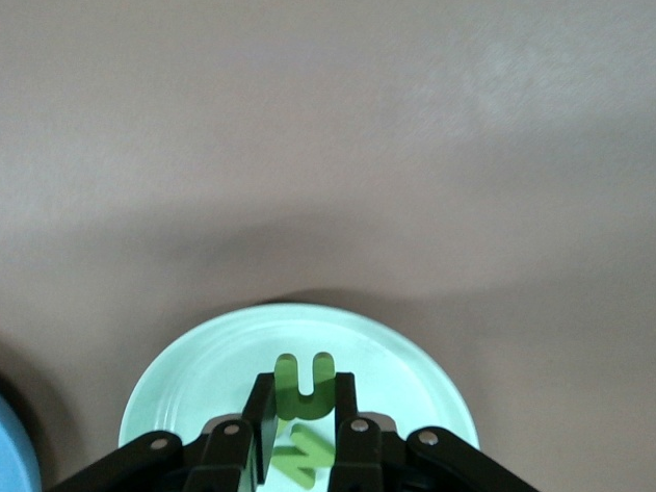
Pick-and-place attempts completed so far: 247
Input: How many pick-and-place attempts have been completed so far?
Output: So far, 247 pick-and-place attempts have been completed.
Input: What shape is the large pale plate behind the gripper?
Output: Round
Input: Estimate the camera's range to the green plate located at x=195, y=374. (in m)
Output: The depth of the green plate located at x=195, y=374 is 0.230 metres.
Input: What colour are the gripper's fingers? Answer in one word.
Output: Black
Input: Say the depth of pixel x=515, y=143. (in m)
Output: In camera coordinates, pixel x=515, y=143 has a depth of 0.205 metres.
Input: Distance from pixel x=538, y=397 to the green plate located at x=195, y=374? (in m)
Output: Pixel x=538, y=397 lies at a distance from the green plate located at x=195, y=374 of about 0.199 metres.
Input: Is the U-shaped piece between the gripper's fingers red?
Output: No, it's green.
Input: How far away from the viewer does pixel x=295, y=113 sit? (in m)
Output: Seen from the camera, pixel x=295, y=113 lies at a depth of 0.208 metres.
